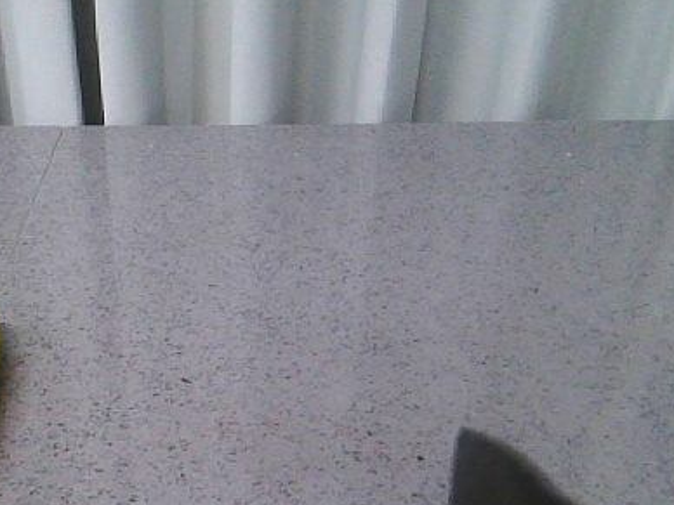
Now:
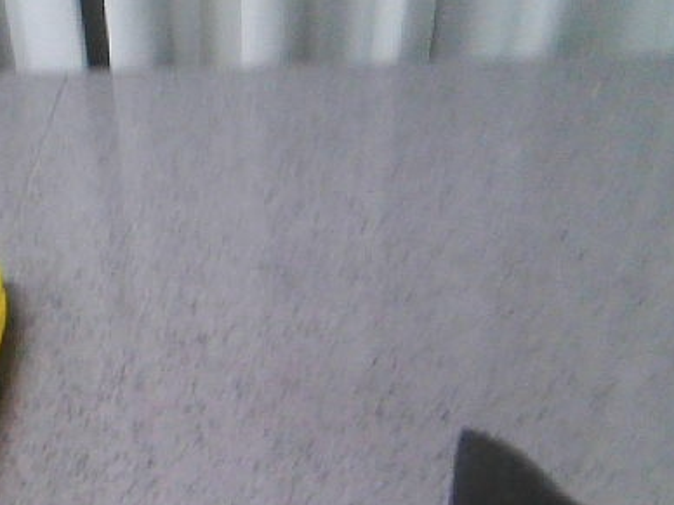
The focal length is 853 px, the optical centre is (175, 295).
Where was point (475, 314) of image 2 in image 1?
[450, 362]
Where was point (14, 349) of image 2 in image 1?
[3, 388]
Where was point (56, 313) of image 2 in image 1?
[45, 353]
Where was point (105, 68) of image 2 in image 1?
[99, 124]
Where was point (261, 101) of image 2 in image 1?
[249, 158]
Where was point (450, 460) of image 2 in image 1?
[424, 501]
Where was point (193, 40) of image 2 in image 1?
[185, 100]
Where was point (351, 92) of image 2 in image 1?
[336, 151]
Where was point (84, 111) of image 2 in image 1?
[78, 164]
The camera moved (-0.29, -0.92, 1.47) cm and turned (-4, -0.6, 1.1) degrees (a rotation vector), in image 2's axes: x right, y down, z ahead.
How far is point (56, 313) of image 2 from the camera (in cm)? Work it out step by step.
Match in image 1: (45, 353)
Lens distortion: small
Without the rotation = (45, 353) rotated by (4, 0.6, -1.1) degrees = (55, 296)
Shift in y = 296 - 313 = -17 px
Pixels from centre = 296 - 295 = 1 px
Depth = (focal length * move down - pixels from centre * move ahead) / shift = (853 * (-0.92) - 1 * 1.47) / (-17) = (-784.76 - 1.47) / (-17) = -786.23 / (-17) = 46.2 cm
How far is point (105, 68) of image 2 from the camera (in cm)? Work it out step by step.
Match in image 1: (99, 124)
Lens distortion: small
Without the rotation = (99, 124) rotated by (4, 0.6, -1.1) degrees = (103, 63)
Shift in y = 63 - 68 = -5 px, too small to triangulate
Estimated depth: about 75.0 cm
